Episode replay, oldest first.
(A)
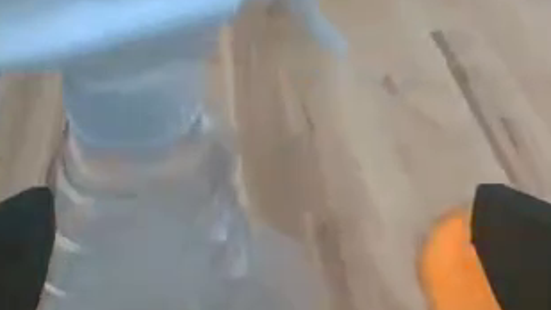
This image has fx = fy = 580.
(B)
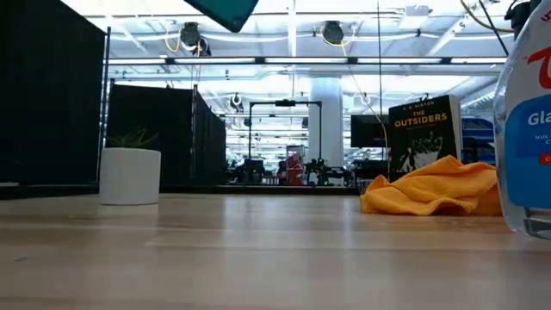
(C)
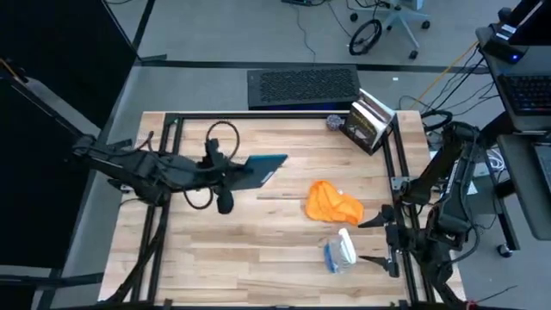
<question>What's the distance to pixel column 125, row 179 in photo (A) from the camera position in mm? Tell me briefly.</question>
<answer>147 millimetres or so.</answer>
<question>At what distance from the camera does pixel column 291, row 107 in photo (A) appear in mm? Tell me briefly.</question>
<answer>Estimated at 443 millimetres.</answer>
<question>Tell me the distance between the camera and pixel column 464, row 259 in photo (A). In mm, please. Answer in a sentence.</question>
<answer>That's 355 millimetres.</answer>
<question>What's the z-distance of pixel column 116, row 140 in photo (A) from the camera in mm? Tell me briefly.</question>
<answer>138 millimetres or so.</answer>
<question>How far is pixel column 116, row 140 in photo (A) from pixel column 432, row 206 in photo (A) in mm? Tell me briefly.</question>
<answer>Around 290 millimetres, point to point.</answer>
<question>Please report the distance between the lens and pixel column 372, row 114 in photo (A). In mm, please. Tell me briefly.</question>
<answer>439 millimetres or so.</answer>
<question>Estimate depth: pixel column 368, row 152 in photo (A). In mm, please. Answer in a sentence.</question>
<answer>It's about 417 millimetres away.</answer>
